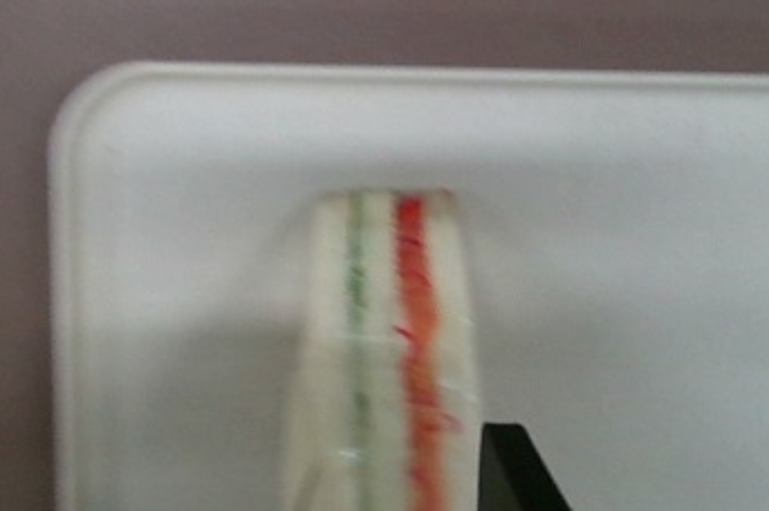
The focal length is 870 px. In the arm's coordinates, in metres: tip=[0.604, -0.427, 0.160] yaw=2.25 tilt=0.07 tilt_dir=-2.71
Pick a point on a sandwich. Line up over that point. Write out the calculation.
Sandwich: at (384, 424)
Where the gripper would land: (253, 255)
Offset right in the image ≈ 0.039 m
Offset up in the image ≈ -0.035 m
Image right, in the arm's axes = (cos(yaw), sin(yaw)) = (cos(2.25), sin(2.25)) = (-0.628, 0.778)
Image up, in the arm's axes = (-sin(yaw), cos(yaw)) = (-0.778, -0.628)
Move = offset right · image right + offset up · image up = 0.039 · (-0.628, 0.778) + (-0.035) · (-0.778, -0.628) = (0.003, 0.052) m
New position = tip + move = (0.604, -0.427) + (0.003, 0.052) = (0.607, -0.375) m
Distance to move = √(0.003² + 0.052²) = 0.052 m
Already lined up (within 0.02 m)? 0.052 ≥ 0.02, so no
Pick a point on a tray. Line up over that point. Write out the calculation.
Tray: at (738, 279)
Where the gripper would land: (253, 255)
Offset right in the image ≈ 0.180 m
Offset up in the image ≈ -0.012 m
Image right, in the arm's axes = (cos(yaw), sin(yaw)) = (cos(2.25), sin(2.25)) = (-0.628, 0.778)
Image up, in the arm's axes = (-sin(yaw), cos(yaw)) = (-0.778, -0.628)
Move = offset right · image right + offset up · image up = 0.180 · (-0.628, 0.778) + (-0.012) · (-0.778, -0.628) = (-0.104, 0.148) m
New position = tip + move = (0.604, -0.427) + (-0.104, 0.148) = (0.500, -0.279) m
Distance to move = √((-0.104)² + 0.148²) = 0.181 m
Already lined up (within 0.02 m)? 0.181 ≥ 0.02, so no
